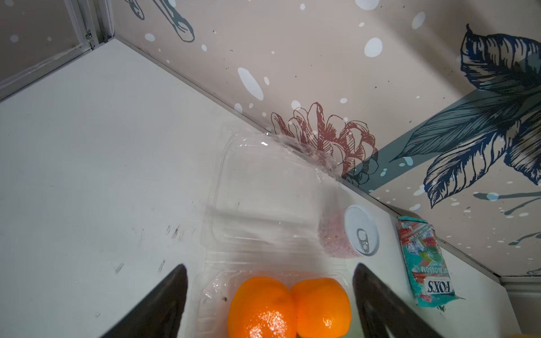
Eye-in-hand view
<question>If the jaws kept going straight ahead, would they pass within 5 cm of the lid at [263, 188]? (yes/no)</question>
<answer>no</answer>
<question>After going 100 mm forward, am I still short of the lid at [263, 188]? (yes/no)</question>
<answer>yes</answer>
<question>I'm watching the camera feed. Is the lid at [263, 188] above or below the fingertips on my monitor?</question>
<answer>above</answer>
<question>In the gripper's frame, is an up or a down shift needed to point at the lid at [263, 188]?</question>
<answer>down</answer>
